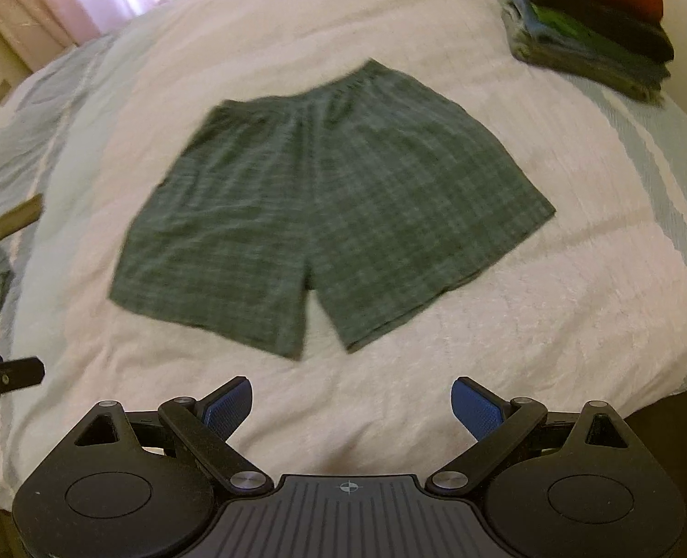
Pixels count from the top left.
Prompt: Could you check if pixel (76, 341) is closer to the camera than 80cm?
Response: Yes

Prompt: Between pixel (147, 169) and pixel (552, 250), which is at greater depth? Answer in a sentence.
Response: I think pixel (147, 169).

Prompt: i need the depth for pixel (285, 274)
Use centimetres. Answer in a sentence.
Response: That's 34.7cm.

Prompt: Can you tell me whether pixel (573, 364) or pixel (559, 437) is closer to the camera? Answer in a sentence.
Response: Pixel (559, 437) is in front.

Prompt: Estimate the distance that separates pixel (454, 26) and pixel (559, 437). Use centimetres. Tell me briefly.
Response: Looks like 67.3cm.

